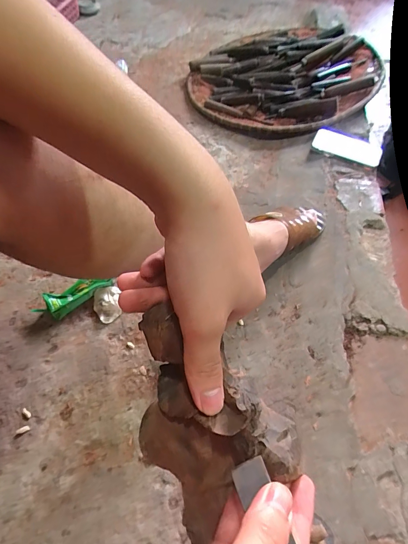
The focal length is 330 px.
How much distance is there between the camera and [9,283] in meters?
0.592

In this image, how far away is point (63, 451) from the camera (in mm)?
455

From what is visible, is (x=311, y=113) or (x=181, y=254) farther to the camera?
(x=311, y=113)

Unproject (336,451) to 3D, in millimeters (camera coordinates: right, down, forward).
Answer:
(170, 229, 425)

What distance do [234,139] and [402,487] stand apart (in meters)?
0.715

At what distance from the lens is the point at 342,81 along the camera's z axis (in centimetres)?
77.2

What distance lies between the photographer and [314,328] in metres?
0.514

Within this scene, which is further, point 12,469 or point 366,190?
point 366,190

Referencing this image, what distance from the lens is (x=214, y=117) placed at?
817 millimetres

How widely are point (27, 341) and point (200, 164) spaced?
0.493m

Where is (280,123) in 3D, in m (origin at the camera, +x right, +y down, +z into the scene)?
(0.179, -0.347, 0.775)

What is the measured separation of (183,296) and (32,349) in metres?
0.451

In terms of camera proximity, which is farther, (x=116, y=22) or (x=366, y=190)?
(x=116, y=22)

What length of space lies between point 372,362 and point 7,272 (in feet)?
2.054

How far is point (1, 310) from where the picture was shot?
566 mm

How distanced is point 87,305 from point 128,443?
0.755 ft

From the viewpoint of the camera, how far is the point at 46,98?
162 mm

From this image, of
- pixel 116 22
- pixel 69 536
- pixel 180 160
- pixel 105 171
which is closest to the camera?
pixel 180 160

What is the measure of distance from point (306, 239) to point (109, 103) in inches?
18.63

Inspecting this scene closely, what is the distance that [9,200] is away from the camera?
0.229 m

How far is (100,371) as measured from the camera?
0.510m

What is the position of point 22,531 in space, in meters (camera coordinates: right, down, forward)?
(-0.223, 0.319, 0.407)

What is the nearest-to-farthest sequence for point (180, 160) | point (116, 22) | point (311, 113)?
point (180, 160) < point (311, 113) < point (116, 22)
